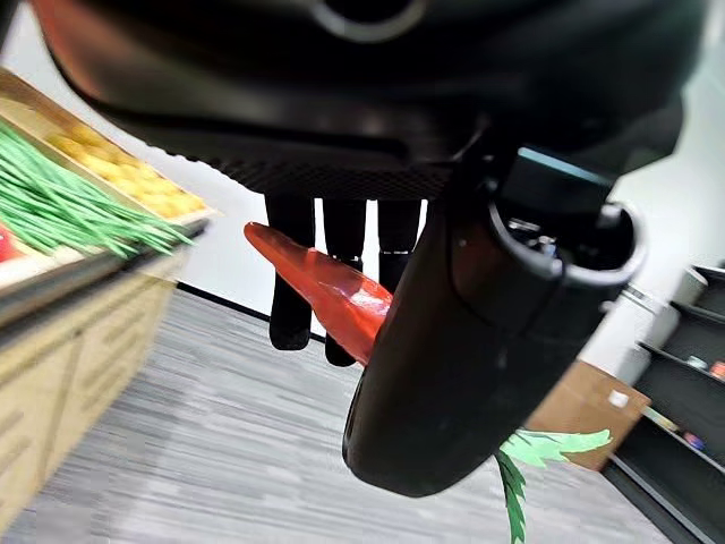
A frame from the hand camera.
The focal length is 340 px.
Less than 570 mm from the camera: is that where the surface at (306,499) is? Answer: no
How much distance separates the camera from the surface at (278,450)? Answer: 1199 mm
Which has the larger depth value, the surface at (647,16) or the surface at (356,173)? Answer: the surface at (356,173)
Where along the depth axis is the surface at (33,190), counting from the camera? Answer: 458 mm
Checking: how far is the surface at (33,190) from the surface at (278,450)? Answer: 1024 mm
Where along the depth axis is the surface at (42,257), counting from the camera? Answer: 341 mm
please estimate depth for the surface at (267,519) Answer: 952 mm
